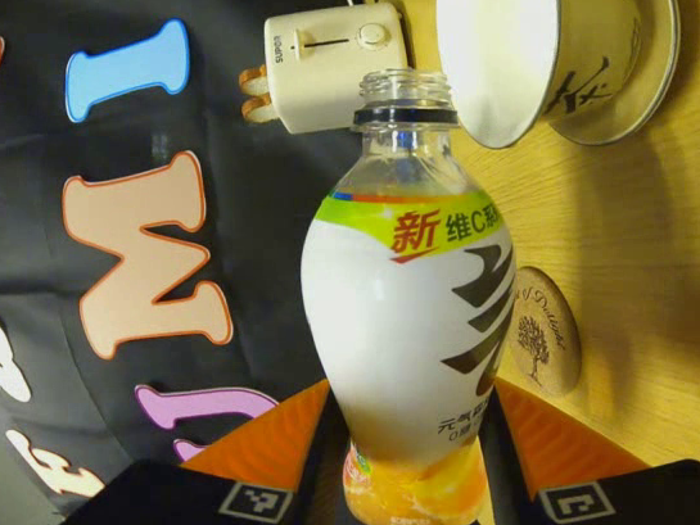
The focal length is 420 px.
Operator: Depth to the spot at (x=254, y=456), please. Give it in millimetres.
Robot: 93 millimetres.
Operator: Depth to the spot at (x=640, y=62), please. Give it in millimetres.
Robot: 82 millimetres.
Operator: How far off is the spot at (x=583, y=339) from whoever took this picture? Give it in millimetres.
Robot: 186 millimetres.
Operator: Depth reading at the spot at (x=457, y=452)? Give it in millimetres.
Robot: 111 millimetres.
Operator: Depth of the spot at (x=325, y=177) from the viewer? Give it in millimetres.
Robot: 673 millimetres.
